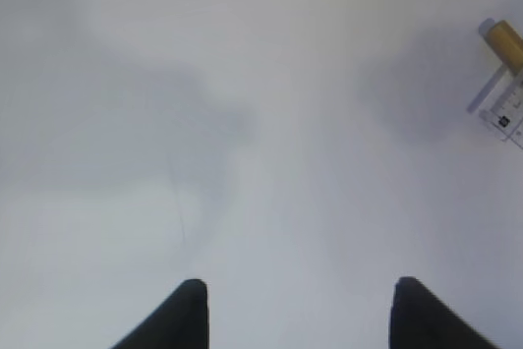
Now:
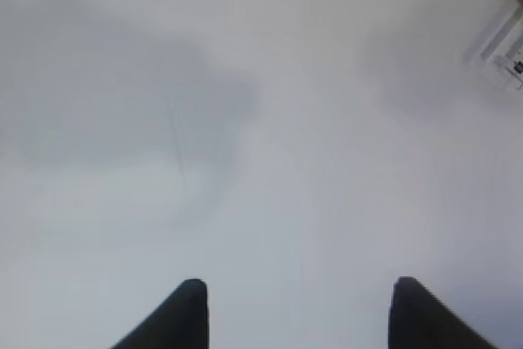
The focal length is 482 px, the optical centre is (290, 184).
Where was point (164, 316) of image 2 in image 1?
on the gripper
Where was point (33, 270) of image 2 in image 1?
[34, 320]
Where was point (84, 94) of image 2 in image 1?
[89, 148]
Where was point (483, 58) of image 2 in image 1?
[469, 112]
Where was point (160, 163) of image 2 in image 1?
[161, 213]
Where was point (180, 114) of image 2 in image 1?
[181, 166]
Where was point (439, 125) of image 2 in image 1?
[430, 175]
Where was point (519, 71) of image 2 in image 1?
[503, 125]
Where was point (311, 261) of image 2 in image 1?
[308, 309]
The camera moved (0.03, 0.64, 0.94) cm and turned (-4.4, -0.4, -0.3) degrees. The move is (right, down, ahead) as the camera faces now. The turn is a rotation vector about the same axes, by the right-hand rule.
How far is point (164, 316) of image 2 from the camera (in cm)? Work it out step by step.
In image 1: it moves with the camera, so can't triangulate
Depth ≈ 9.7 cm
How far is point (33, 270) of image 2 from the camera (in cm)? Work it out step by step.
In image 1: (34, 320)
Lens distortion: small
Without the rotation = (34, 320) rotated by (4.4, 0.4, 0.3) degrees = (42, 279)
Parallax in x = 42 − 33 = 9 px, too small to triangulate
Depth ≈ 26.5 cm
